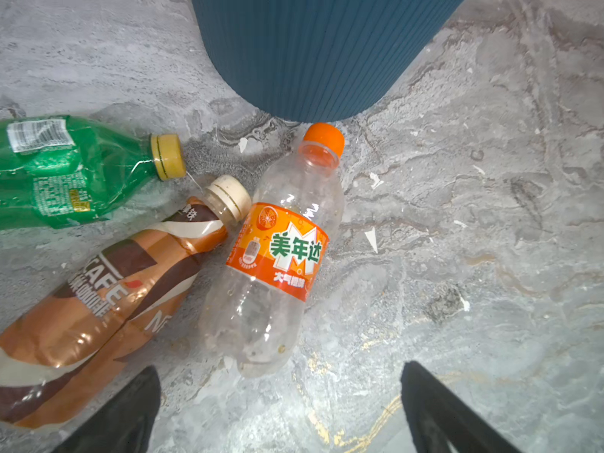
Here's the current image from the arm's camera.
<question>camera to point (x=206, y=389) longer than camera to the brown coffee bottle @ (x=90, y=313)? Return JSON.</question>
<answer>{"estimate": true}</answer>
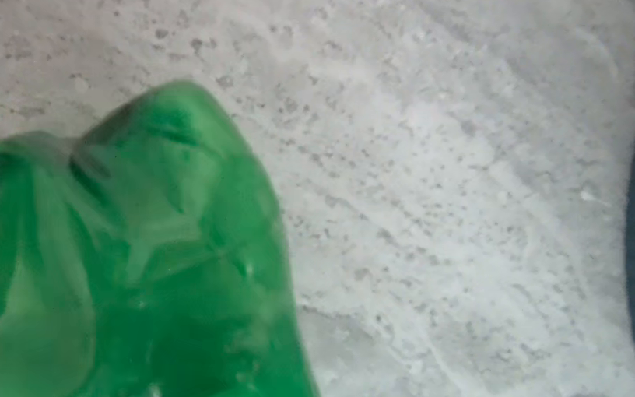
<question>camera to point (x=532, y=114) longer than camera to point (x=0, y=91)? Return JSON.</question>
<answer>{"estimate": true}</answer>
